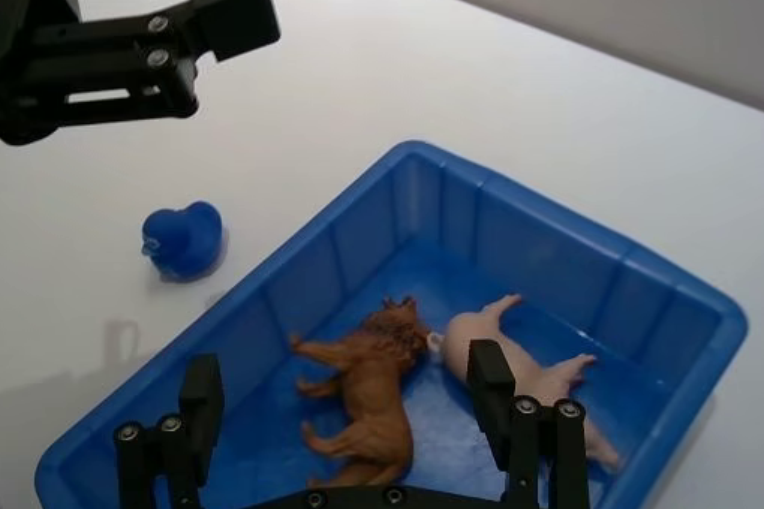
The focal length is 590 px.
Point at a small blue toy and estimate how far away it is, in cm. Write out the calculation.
Position in the image: (183, 240)
Edge pixels: (143, 252), (222, 235)
Size in pixels = √((222 - 143)² + (252 - 235)²) = 81 px
Physical size ≈ 4.8 cm
Distance from the camera = focal length × physical size / size in pixels = 590 × 4.8 / 81 = 35.0 cm
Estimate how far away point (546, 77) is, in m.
0.444
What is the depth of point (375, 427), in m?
0.274
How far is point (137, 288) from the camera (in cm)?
37.6
